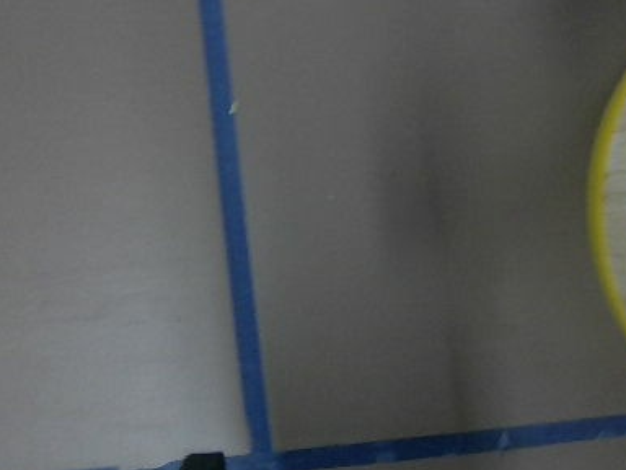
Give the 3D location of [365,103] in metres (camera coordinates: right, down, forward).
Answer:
(0.023, -0.058, 0.329)

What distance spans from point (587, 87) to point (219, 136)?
164 mm

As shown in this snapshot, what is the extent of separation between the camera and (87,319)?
1.122 ft

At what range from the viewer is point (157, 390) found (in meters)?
0.343

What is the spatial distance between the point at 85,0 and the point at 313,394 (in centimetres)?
19.7

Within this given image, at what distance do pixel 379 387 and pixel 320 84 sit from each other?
0.136 metres

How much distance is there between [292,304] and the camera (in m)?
0.337

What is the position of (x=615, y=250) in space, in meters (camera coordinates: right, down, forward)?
(0.124, 0.007, 0.299)

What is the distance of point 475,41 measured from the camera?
32.5 cm

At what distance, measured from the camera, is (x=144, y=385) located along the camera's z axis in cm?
34.3

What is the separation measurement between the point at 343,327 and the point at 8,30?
19.2 cm

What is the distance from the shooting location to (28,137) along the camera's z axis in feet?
1.106

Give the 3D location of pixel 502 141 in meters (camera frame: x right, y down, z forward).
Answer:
(0.084, -0.042, 0.328)

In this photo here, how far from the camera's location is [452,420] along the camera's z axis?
0.338 meters

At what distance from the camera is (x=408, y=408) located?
338 millimetres

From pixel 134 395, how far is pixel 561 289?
0.636ft

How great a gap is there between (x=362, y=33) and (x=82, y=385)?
0.643 feet

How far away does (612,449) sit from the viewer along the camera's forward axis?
1.099 ft
